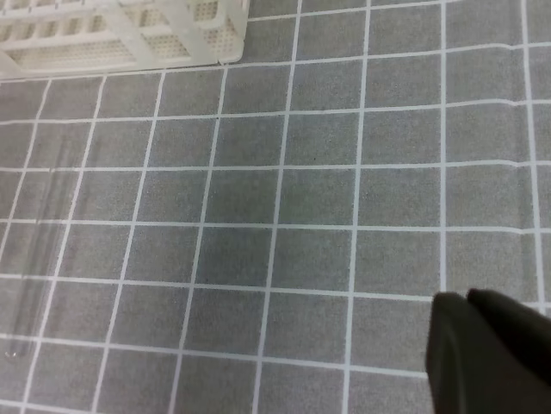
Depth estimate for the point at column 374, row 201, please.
11.5 inches.
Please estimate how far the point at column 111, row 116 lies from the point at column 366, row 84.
6.8 inches.
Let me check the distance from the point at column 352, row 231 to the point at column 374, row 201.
0.8 inches.
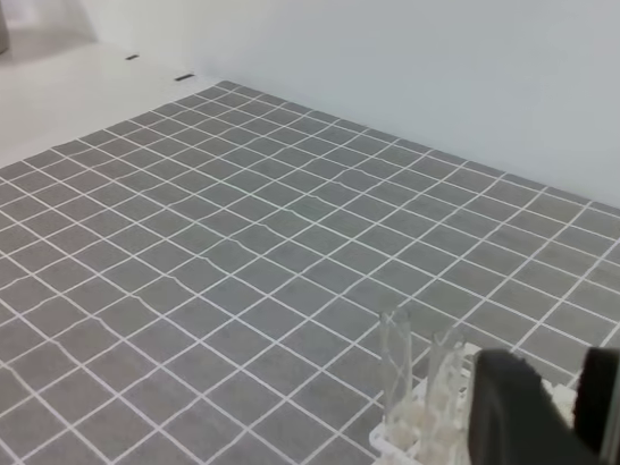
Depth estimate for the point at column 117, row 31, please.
46.5 inches.
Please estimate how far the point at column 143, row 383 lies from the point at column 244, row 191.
11.6 inches.
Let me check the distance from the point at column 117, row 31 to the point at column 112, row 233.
24.7 inches.
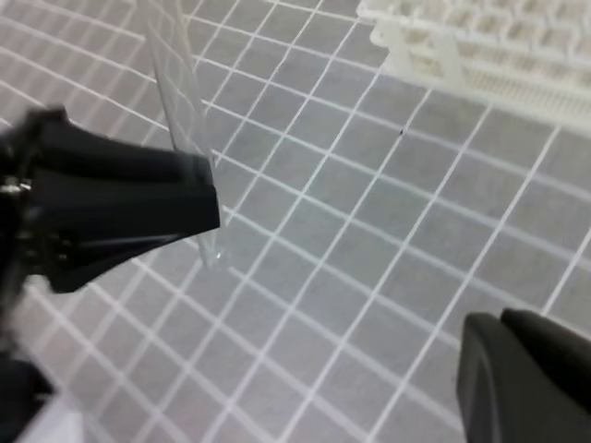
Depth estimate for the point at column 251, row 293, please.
16.2 inches.
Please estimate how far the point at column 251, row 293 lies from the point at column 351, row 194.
4.0 inches.
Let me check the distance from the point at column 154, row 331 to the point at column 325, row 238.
6.0 inches.
